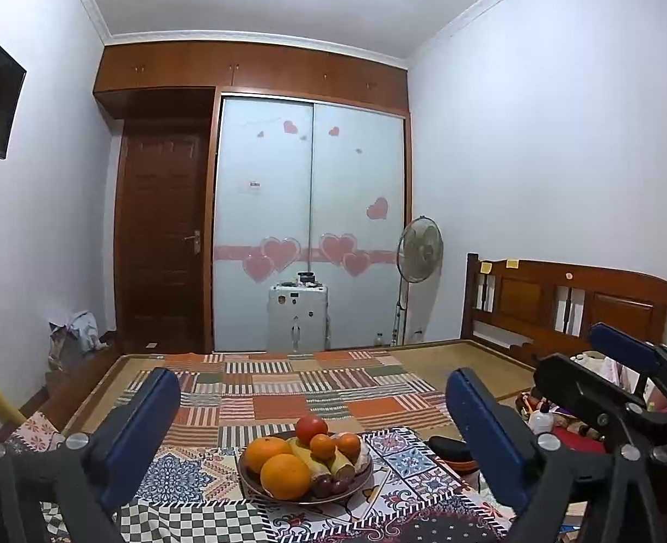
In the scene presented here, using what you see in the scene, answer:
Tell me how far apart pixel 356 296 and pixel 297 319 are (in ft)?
2.124

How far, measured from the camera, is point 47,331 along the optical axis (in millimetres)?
1424

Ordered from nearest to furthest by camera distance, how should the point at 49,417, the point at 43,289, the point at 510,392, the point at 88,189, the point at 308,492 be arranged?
1. the point at 308,492
2. the point at 49,417
3. the point at 510,392
4. the point at 43,289
5. the point at 88,189

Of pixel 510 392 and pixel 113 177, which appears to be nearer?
pixel 510 392

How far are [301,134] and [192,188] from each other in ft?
3.536

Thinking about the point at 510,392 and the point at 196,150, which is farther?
the point at 196,150

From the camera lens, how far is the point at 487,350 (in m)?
1.679

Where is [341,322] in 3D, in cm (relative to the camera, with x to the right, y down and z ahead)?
(6.1, 38.2, 252.0)

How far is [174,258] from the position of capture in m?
2.668

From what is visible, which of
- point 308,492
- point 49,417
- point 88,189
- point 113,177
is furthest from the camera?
point 113,177

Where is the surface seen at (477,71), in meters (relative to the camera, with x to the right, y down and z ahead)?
(0.936, -1.265, 1.710)

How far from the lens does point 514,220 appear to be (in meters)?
1.574

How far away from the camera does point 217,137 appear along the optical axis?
85.69 inches

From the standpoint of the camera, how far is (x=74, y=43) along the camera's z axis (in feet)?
4.191

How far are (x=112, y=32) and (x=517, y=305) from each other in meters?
3.375

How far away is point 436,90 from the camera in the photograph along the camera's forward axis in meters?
2.171

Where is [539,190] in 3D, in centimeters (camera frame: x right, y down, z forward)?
(102.2, -40.0, 139.5)

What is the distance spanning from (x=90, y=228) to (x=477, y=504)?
9.400 ft

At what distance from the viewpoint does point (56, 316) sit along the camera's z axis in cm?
155.8

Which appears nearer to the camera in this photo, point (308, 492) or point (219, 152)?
point (308, 492)

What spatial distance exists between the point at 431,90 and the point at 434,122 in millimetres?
292

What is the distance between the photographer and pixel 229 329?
2.303 metres

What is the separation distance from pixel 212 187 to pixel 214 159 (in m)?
0.207
